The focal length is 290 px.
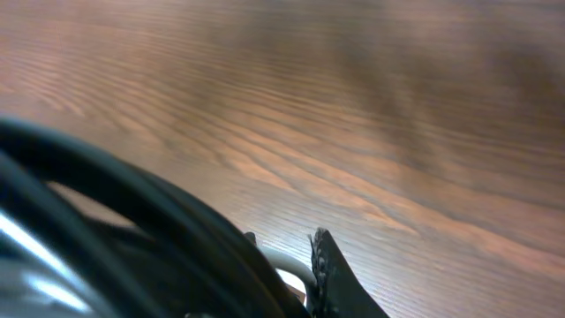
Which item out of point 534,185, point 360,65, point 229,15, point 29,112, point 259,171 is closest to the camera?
point 534,185

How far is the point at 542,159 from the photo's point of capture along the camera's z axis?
0.201 metres

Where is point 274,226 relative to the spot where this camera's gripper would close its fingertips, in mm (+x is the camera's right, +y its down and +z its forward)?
(-5, 31, 178)

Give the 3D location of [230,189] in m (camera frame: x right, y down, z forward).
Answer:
(-0.051, 0.033, 0.298)

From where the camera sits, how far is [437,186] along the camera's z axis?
8.83 inches

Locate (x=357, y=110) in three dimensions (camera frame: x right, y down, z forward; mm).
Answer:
(70, -42, 259)

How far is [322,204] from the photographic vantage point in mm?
258

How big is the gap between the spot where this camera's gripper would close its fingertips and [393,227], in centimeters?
16.7

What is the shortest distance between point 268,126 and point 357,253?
0.478 ft

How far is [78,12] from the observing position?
18.35 inches

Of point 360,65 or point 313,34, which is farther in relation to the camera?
point 313,34

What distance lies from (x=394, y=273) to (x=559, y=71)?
0.626 feet

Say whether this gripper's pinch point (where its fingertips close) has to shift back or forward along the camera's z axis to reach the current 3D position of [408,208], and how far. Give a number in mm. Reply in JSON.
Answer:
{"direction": "forward", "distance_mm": 135}

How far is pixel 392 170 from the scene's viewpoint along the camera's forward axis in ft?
0.784

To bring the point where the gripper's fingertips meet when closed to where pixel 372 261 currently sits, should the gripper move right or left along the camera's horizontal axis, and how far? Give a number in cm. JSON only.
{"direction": "right", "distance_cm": 7.7}

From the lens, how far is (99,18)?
0.440 metres

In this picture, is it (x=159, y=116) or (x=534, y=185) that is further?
(x=159, y=116)

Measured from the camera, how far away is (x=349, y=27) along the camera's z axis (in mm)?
275

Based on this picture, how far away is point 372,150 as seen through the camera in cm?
24.8

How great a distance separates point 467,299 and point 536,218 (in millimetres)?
74

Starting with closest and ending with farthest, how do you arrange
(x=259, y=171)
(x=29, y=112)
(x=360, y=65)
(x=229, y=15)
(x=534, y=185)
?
1. (x=534, y=185)
2. (x=360, y=65)
3. (x=259, y=171)
4. (x=229, y=15)
5. (x=29, y=112)

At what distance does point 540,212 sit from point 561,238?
0.019 m

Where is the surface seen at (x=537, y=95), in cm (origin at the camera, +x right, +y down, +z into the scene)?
(18.9, -4.5, 20.8)

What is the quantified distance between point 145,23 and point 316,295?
17.50 inches

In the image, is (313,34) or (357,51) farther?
(313,34)

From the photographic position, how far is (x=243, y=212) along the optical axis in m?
0.288

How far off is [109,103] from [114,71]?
49mm
